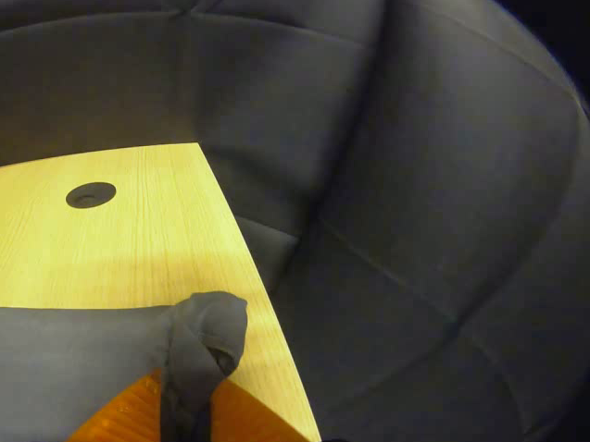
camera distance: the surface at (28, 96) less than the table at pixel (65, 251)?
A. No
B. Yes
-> A. No
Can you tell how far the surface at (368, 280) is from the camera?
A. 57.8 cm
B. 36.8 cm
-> B. 36.8 cm
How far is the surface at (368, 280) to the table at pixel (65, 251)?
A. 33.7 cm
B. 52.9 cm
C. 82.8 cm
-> A. 33.7 cm
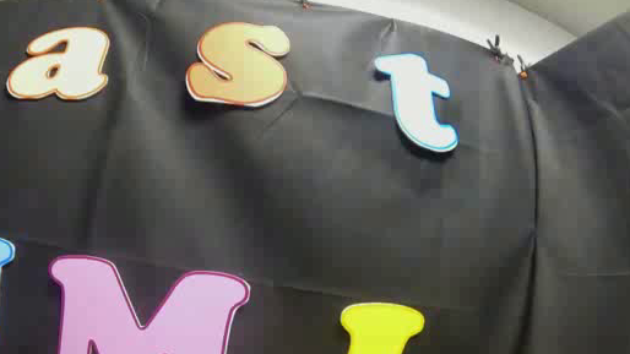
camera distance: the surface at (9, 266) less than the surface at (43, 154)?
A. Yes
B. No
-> A. Yes
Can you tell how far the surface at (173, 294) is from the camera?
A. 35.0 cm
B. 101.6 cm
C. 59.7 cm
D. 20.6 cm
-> C. 59.7 cm
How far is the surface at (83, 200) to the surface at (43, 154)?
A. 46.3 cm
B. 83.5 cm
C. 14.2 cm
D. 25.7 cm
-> C. 14.2 cm
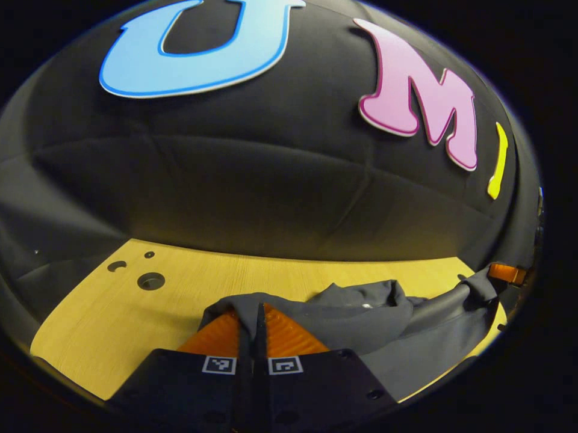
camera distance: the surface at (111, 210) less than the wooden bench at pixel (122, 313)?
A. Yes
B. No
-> B. No
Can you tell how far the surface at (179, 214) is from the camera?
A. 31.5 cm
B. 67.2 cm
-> A. 31.5 cm
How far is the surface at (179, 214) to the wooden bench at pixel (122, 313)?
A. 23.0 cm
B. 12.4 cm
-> A. 23.0 cm
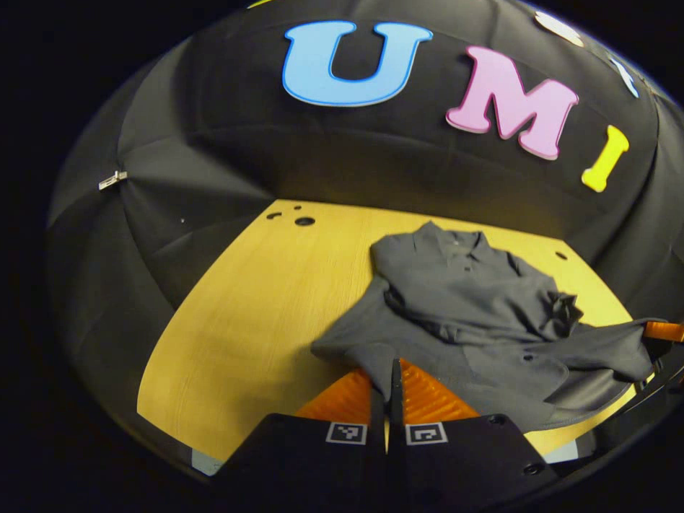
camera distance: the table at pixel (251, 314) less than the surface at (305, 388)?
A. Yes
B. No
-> B. No
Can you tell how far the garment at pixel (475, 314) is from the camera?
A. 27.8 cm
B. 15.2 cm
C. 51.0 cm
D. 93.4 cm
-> A. 27.8 cm
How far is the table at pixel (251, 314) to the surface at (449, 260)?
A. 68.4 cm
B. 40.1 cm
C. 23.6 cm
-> B. 40.1 cm
